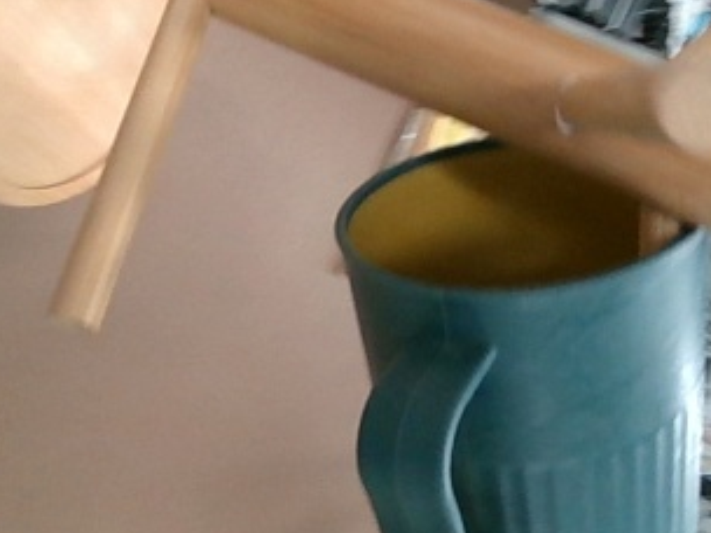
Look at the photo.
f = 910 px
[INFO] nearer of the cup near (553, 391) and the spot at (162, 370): cup near (553, 391)
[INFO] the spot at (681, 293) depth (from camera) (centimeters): 17.6
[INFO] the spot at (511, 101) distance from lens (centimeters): 17.4
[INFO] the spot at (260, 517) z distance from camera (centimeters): 83.4
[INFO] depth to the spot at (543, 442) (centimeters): 18.1
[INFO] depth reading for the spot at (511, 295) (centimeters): 16.6
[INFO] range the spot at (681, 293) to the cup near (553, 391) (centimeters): 3.2
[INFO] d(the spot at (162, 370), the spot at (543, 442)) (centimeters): 40.2
